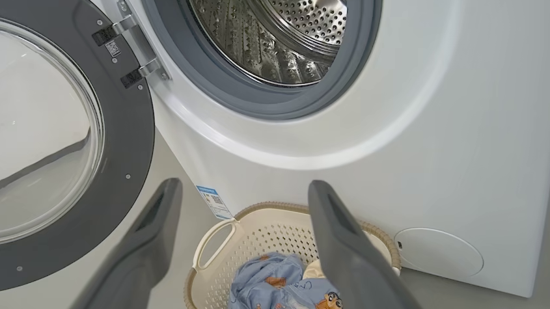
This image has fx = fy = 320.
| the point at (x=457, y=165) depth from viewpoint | 0.355 meters |
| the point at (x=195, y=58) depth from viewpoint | 0.478 meters |
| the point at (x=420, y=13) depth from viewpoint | 0.286 meters |
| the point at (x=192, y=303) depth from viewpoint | 0.457 meters |
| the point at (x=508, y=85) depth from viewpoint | 0.278 meters |
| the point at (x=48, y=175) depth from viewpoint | 0.450 meters |
